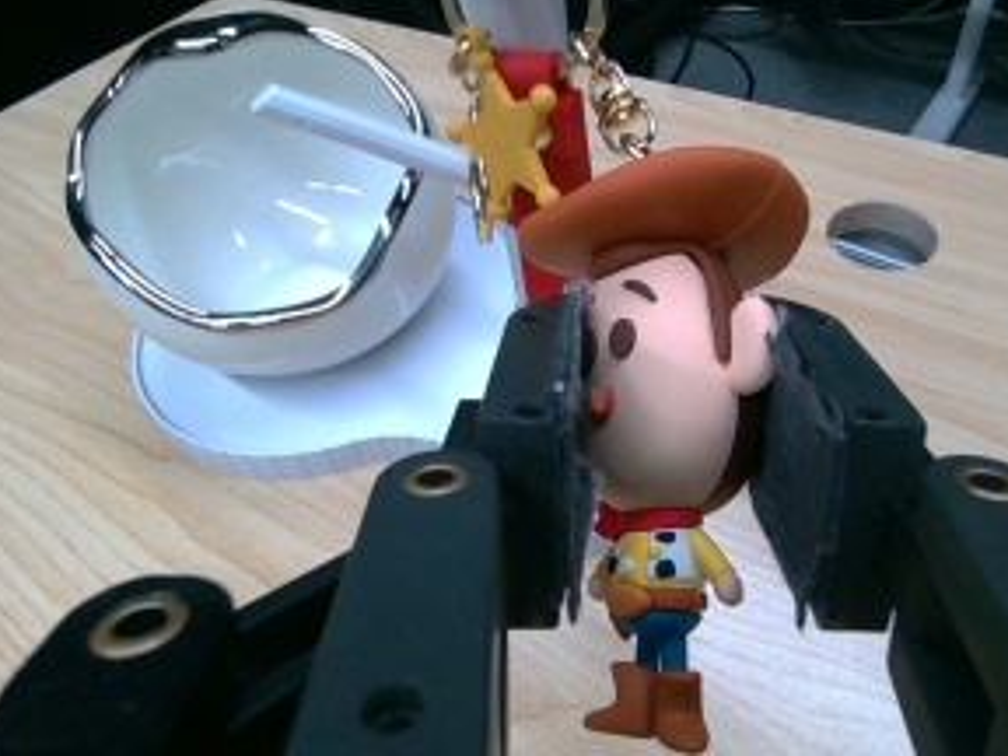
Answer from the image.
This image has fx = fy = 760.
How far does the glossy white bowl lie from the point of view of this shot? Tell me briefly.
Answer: Roughly 0.324 m from the viewpoint.
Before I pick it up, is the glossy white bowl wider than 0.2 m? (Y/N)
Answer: N
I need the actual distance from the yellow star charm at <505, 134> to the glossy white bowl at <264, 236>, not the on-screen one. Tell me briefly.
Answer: Straight line: 0.223 m.
